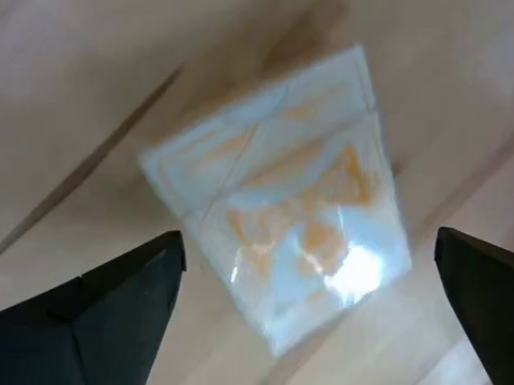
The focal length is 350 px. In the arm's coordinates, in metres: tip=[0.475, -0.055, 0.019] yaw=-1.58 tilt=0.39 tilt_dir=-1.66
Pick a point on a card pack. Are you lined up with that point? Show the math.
Card pack: at (286, 246)
Spot straight below the gripper: (308, 240)
Offset right in the image ≈ -0.008 m
Offset up in the image ≈ -0.001 m
Image right, in the arm's axes = (cos(yaw), sin(yaw)) = (cos(-1.58), sin(-1.58)) = (-0.009, -1.000)
Image up, in the arm's axes = (-sin(yaw), cos(yaw)) = (1.000, -0.009)
Move = offset right × image right + offset up × image up = -0.008 × (-0.009, -1.000) + (-0.001) × (1.000, -0.009) = (-0.001, 0.008) m
Goal = tip + move = (0.475, -0.055) + (-0.001, 0.008) = (0.474, -0.047) m
Length of the move = √((-0.001)² + 0.008²) = 0.008 m
Lined up (within 0.02 m)? 0.008 < 0.02, so yes
